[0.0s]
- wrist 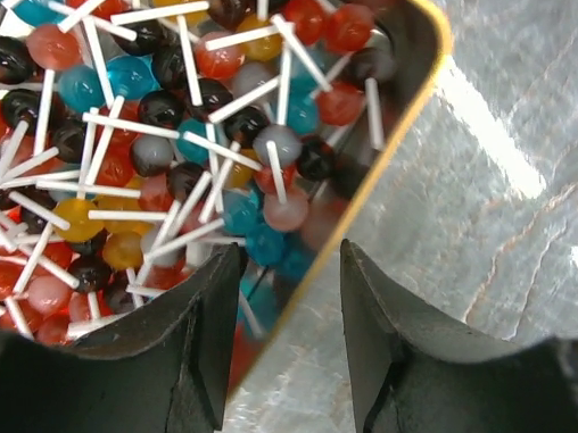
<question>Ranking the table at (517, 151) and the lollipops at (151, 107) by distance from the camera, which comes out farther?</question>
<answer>the table</answer>
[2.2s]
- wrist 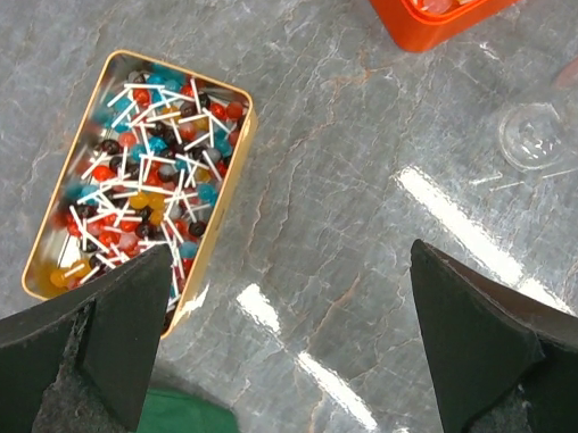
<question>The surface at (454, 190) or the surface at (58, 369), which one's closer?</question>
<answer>the surface at (58, 369)</answer>
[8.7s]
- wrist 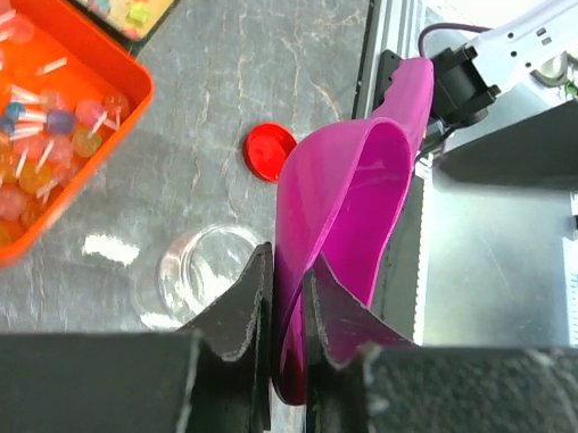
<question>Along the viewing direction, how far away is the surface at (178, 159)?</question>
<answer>approx. 41.8 cm</answer>
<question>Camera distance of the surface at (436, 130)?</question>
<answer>approx. 54.0 cm</answer>
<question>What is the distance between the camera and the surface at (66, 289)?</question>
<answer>approx. 34.5 cm</answer>
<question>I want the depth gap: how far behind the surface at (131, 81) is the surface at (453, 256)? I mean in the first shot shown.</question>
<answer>approx. 3.7 cm</answer>
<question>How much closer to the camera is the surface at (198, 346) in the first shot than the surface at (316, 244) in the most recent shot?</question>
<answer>3.3 cm</answer>
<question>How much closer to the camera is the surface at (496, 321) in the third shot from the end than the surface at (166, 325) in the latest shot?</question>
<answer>19.4 cm</answer>
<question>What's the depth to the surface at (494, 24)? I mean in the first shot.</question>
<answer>approx. 14.9 cm</answer>
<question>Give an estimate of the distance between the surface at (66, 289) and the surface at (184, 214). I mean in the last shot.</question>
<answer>approx. 11.6 cm</answer>
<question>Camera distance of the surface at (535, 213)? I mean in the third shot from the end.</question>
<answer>approx. 17.2 cm</answer>
